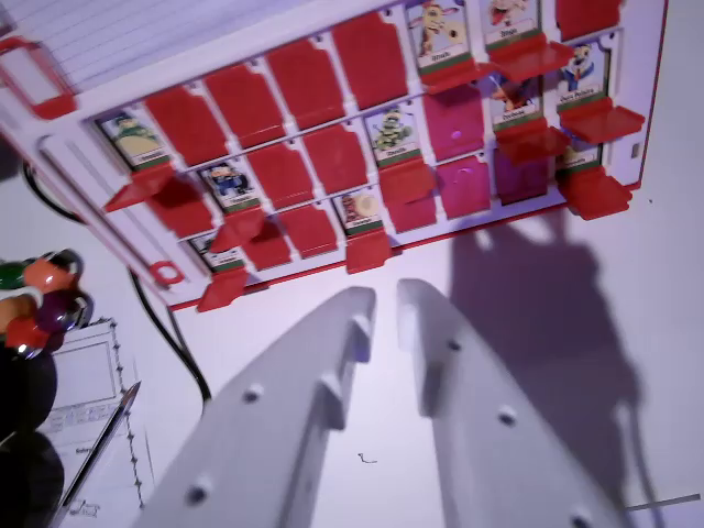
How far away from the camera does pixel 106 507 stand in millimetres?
272

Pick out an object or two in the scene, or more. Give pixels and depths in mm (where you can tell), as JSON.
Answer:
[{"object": "red guessing-game board", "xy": [363, 143], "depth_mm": 197}, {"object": "pen", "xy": [99, 446], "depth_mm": 274}, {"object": "black cable", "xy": [178, 349]}, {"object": "white tabletop", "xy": [660, 330], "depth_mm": 219}]

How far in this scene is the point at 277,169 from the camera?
0.663ft

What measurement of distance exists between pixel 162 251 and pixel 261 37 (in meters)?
0.139

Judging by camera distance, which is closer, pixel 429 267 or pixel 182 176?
pixel 182 176

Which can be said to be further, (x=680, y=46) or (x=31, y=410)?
(x=31, y=410)

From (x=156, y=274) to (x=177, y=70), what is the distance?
5.15 inches

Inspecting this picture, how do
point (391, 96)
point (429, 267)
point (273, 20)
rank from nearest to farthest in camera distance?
point (273, 20)
point (391, 96)
point (429, 267)

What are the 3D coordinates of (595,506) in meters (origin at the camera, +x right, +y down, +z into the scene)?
(0.029, 0.031, 0.046)

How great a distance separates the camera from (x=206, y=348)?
0.269 m

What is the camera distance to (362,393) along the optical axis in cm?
24.6

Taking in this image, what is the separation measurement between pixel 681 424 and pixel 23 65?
37.8 cm

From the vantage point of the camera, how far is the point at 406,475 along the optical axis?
0.238m

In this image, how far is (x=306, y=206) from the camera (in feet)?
0.715

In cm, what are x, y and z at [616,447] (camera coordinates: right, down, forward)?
(15.1, 11.3, 21.8)

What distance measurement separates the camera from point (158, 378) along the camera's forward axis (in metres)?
0.274

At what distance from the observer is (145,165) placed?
20.0 cm
